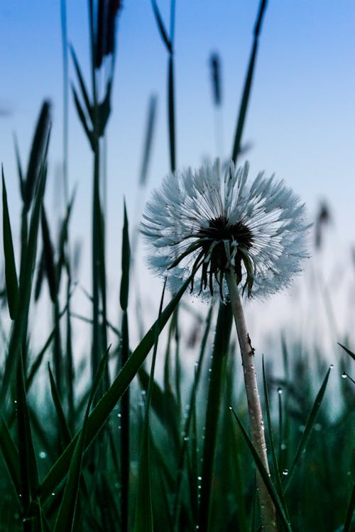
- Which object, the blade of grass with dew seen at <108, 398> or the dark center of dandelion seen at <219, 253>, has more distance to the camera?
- The dark center of dandelion.
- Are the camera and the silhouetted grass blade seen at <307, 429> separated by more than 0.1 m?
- Yes.
